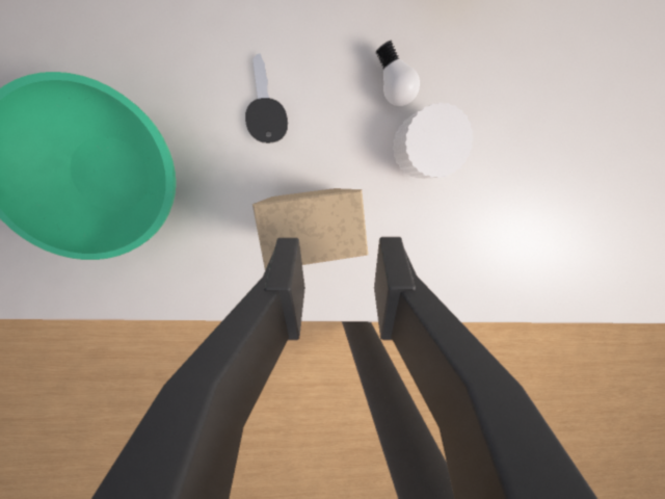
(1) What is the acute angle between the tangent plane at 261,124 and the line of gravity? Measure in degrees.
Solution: 90
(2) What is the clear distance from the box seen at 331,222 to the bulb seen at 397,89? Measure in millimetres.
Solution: 66
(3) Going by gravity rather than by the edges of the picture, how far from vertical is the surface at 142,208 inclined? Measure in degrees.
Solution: 56
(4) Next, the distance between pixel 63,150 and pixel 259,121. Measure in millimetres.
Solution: 121
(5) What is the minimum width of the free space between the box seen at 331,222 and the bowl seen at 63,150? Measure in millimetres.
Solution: 53
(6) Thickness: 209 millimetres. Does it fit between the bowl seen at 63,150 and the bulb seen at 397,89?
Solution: No
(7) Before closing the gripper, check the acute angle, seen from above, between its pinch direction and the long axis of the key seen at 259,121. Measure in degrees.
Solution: 86
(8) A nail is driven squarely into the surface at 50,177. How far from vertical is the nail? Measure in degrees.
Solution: 37
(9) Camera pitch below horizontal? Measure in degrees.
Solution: 76
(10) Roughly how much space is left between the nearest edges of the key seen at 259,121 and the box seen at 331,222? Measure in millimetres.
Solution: 36
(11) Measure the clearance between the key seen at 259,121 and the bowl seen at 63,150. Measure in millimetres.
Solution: 50
